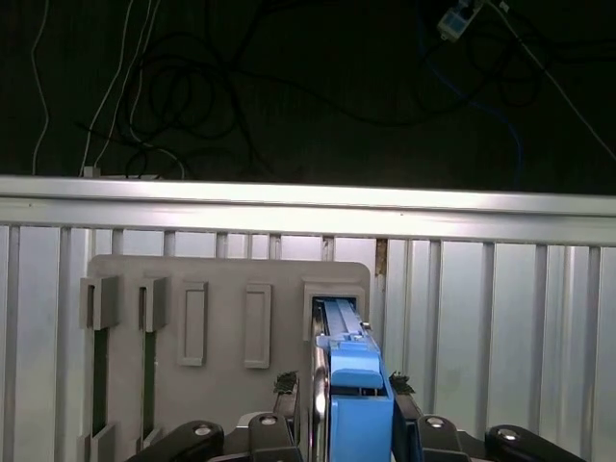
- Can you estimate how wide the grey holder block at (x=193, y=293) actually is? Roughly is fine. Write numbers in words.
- Nineteen millimetres.
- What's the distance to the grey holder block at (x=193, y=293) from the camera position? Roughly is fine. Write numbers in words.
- Two hundred sixty-nine millimetres.
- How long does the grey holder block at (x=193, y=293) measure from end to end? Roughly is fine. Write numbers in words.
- Fifty-nine millimetres.
